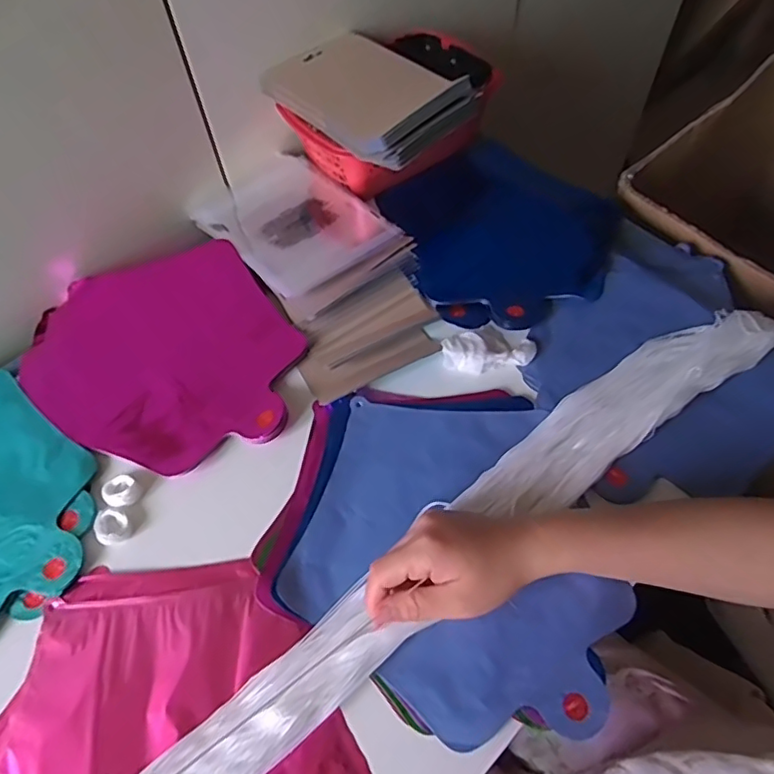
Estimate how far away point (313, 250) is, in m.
0.569
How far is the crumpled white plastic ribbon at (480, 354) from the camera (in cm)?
49.9
